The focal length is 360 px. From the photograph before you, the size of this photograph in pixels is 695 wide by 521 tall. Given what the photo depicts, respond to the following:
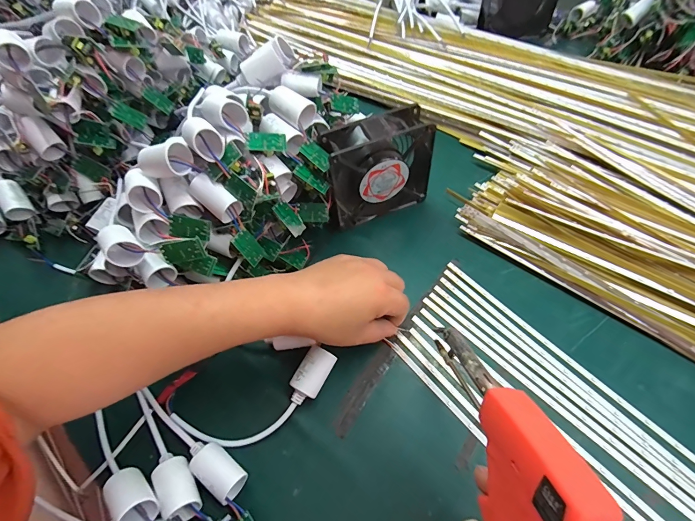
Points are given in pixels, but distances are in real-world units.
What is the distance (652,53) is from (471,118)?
0.353 meters

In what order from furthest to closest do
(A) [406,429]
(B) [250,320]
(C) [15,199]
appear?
(C) [15,199] → (A) [406,429] → (B) [250,320]

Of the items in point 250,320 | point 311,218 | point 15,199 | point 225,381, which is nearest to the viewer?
point 250,320

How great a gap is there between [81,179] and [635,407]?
64.1 cm

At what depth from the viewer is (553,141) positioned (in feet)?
1.525

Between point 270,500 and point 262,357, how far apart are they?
0.127m

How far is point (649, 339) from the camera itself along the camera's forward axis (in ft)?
1.144

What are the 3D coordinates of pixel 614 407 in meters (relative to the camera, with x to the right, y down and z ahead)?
(0.245, 0.135, 0.318)

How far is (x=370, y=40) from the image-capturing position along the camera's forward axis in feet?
1.985

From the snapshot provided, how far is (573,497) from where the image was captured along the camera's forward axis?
0.152 meters

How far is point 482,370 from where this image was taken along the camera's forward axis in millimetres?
248

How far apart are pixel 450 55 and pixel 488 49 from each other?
6.8 centimetres

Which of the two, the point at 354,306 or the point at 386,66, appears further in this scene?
the point at 386,66

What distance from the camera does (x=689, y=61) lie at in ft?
1.803

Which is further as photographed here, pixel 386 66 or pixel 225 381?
pixel 386 66

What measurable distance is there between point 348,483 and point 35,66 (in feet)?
1.722

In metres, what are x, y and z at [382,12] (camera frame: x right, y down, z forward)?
(0.064, -0.445, 0.649)

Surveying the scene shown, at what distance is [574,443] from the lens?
306 millimetres

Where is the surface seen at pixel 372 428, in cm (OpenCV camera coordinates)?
(2.3, 15.3, 32.5)

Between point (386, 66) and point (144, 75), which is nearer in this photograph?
point (144, 75)

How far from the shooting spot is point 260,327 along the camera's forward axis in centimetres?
29.1

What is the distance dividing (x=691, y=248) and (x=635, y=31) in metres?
0.442

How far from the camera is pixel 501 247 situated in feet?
1.347
